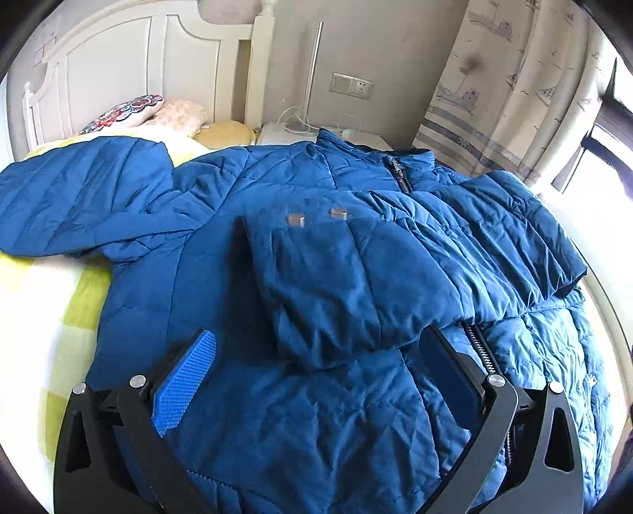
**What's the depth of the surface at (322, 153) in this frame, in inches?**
It's 11.1 inches away.

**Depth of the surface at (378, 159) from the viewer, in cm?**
It's roughly 30.6 centimetres from the lens.

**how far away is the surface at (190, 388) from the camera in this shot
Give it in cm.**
Estimated at 8.0 centimetres.

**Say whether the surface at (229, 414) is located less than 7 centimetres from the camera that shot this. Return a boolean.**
False

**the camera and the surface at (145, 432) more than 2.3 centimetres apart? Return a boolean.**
True

